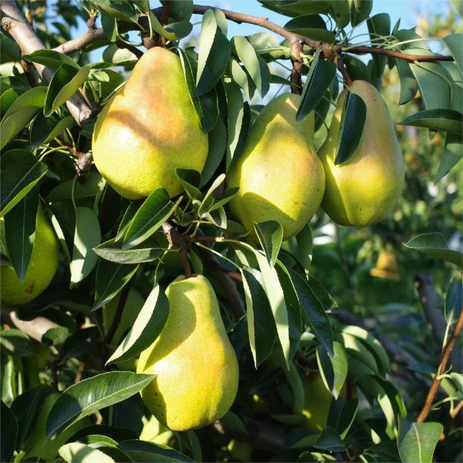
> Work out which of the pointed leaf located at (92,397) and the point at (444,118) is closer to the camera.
pointed leaf located at (92,397)
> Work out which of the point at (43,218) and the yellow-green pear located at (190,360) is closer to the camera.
yellow-green pear located at (190,360)
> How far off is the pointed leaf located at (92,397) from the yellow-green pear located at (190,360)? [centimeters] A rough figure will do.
7
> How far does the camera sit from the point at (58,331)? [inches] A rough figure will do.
30
